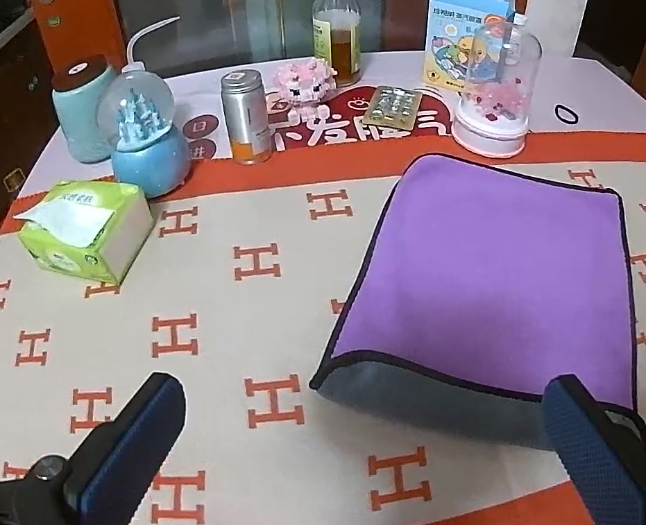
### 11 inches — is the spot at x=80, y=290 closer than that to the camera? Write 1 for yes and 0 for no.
0

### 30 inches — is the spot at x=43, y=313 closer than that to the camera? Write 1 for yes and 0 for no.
1

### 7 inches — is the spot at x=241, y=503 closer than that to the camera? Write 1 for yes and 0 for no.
0

